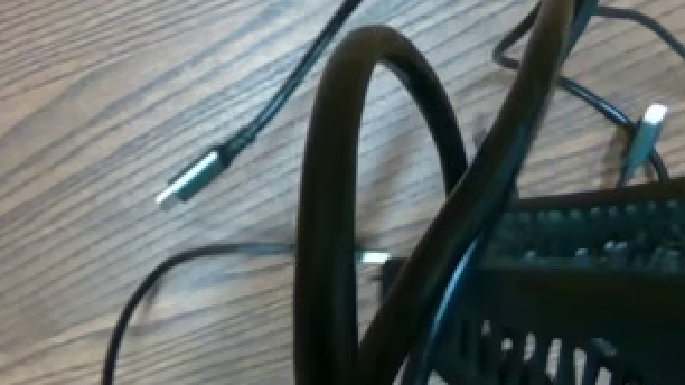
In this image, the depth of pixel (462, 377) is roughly 13.8 centimetres.
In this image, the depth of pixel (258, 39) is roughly 37.9 centimetres.
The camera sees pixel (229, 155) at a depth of 37.6 centimetres.
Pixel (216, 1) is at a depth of 37.9 centimetres.
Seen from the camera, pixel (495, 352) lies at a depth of 13.4 centimetres.
